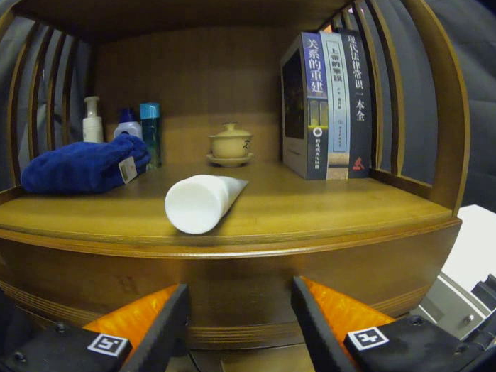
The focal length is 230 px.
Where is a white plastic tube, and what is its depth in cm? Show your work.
Position in the image: (202, 201)
Edges: (177, 182), (226, 214)
Span in the image = sqrt((226 - 177)^2 + (214 - 182)^2) = 59 px
Physical span ≈ 3.8 cm
Depth = focal length * physical span / span in the image = 230 * 3.8 / 59 = 14.8 cm
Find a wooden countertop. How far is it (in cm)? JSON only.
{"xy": [344, 209], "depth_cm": 18.9}
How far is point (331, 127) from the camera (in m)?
0.283
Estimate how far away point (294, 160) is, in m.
0.368
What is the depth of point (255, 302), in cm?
14.8
